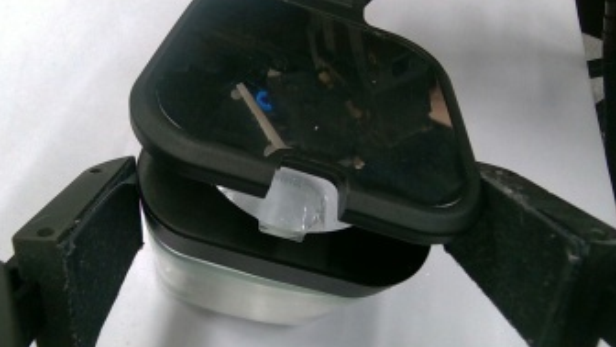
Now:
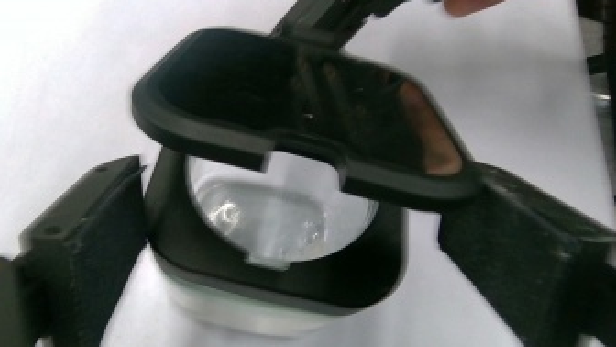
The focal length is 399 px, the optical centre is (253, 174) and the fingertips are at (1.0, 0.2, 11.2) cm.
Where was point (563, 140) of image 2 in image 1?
[565, 136]
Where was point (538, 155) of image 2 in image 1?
[540, 148]
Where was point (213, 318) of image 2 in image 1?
[206, 300]
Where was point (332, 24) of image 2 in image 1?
out of view
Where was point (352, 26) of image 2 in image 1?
out of view
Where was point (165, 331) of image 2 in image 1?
[152, 316]
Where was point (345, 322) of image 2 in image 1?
[350, 309]
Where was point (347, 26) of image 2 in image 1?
out of view
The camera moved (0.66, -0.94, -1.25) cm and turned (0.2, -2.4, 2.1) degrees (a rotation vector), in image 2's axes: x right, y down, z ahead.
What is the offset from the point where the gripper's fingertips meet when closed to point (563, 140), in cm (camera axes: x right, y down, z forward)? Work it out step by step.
Same point in image 1: (565, 136)
Lens distortion: small
Without the rotation = (565, 136) rotated by (-0.2, 2.4, -2.1) degrees = (591, 124)
Disparity in x = 591 - 563 = 28 px
Pixels from centre = 591 - 253 = 338 px
Depth = (focal length * move right - pixels from centre * move ahead) / disparity = (399 * 0.66 - 338 * (-1.25)) / 28 = (263.34 - (-422.5)) / 28 = 685.84 / 28 = 24.5 cm
Right of the camera ≈ 19.3 cm
Down from the camera ≈ -2.1 cm
Offset = (right, down, depth) - fingertips = (19.3, -2.1, 24.5) - (1.0, 0.2, 11.2) = (18.3, -2.3, 13.3) cm
If I closed now, would that point be between the fingertips? no
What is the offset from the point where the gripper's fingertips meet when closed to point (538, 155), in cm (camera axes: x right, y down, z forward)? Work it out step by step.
Same point in image 1: (540, 148)
Lens distortion: small
Without the rotation = (540, 148) rotated by (-0.2, 2.4, -2.1) degrees = (565, 137)
Disparity in x = 565 - 538 = 27 px
Pixels from centre = 565 - 253 = 312 px
Depth = (focal length * move right - pixels from centre * move ahead) / disparity = (399 * 0.66 - 312 * (-1.25)) / 27 = (263.34 - (-390)) / 27 = 653.34 / 27 = 24.2 cm
Right of the camera ≈ 17.5 cm
Down from the camera ≈ -1.2 cm
Offset = (right, down, depth) - fingertips = (17.5, -1.2, 24.2) - (1.0, 0.2, 11.2) = (16.5, -1.4, 13.0) cm
If I closed now, would that point be between the fingertips? no
